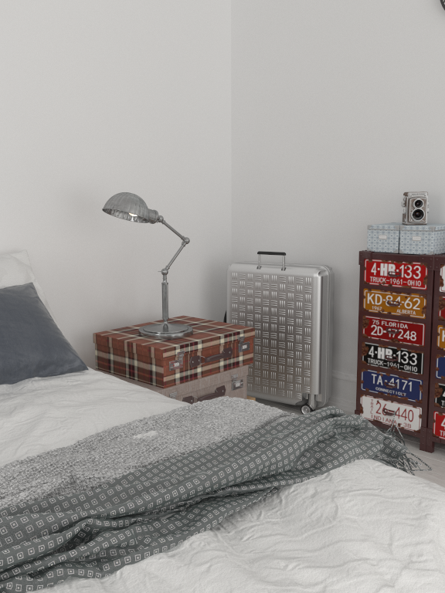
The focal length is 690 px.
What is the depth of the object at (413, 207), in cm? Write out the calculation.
Edge pixels: (415, 191), (415, 224)
Actual size ≈ 15.7 cm
Size in the image = 224 - 191 = 33 px
Distance from the camera = focal length · actual size / size in the image = 690 · 15.7 / 33 = 328.3 cm
